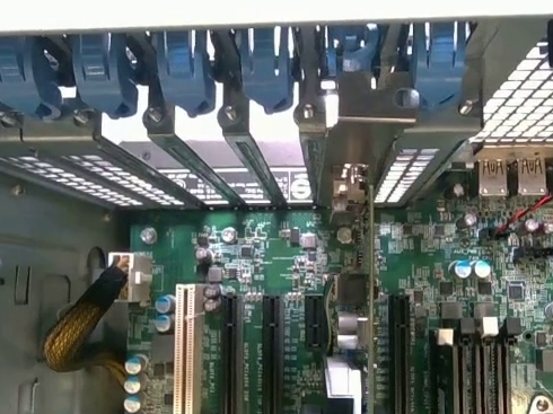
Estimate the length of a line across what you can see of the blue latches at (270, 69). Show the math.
Actual size: about 1.1 cm
Endpoints: (243, 73), (291, 67)
Size in the image = sqrt((291 - 243)^2 + (73 - 67)^2) = 48 px
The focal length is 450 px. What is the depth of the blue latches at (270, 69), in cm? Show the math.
Depth = focal length * actual size / size in the image = 450 * 1.1 / 48 = 10.3 cm
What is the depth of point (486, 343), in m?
0.202
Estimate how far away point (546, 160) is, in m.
0.203
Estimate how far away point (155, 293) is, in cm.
22.4
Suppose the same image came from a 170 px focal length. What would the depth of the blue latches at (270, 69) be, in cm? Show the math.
Depth = focal length * actual size / size in the image = 170 * 1.1 / 48 = 3.9 cm
